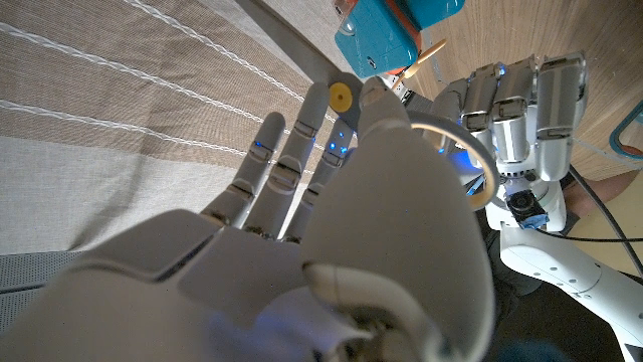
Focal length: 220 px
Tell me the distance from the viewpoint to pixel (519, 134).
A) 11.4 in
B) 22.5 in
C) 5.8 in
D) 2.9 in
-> C
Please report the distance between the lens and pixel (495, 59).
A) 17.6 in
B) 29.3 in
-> A
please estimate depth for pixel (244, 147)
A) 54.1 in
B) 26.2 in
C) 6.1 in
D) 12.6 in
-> B
